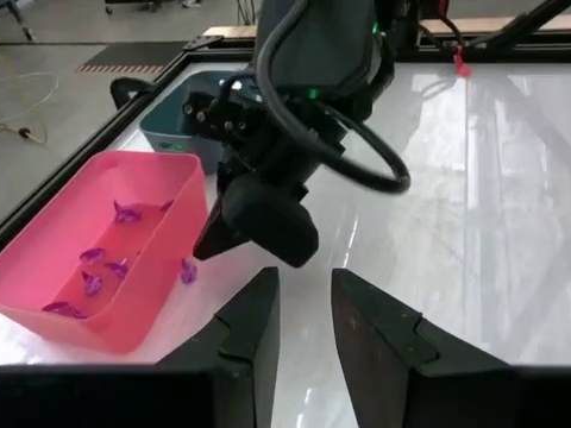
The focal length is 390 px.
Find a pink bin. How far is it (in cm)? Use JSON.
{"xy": [31, 278], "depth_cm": 33.2}
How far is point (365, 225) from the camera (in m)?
0.363
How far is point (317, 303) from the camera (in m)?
0.311
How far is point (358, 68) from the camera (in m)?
0.186
